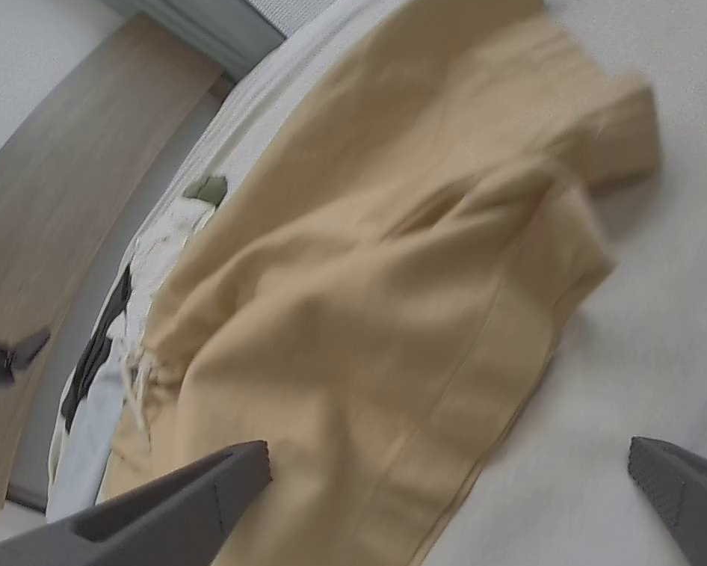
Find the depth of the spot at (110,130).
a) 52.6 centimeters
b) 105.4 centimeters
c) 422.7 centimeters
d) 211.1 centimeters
b) 105.4 centimeters
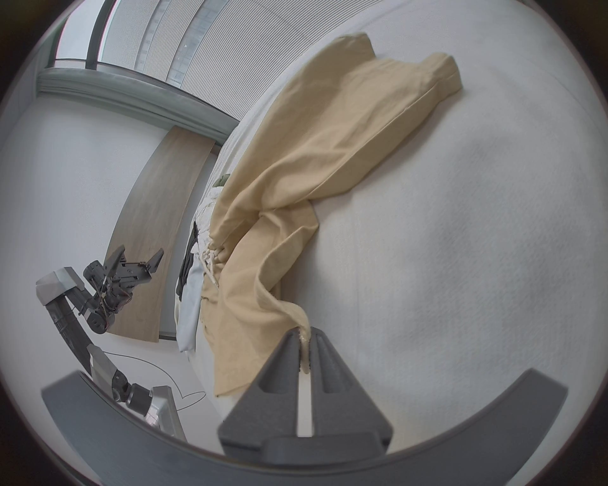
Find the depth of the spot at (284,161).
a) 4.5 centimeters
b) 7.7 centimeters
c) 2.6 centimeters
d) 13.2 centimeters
d) 13.2 centimeters
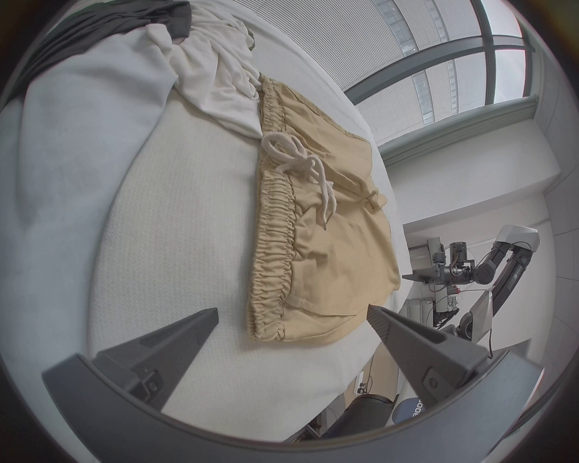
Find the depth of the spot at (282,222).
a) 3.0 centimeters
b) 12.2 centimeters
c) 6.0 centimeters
b) 12.2 centimeters
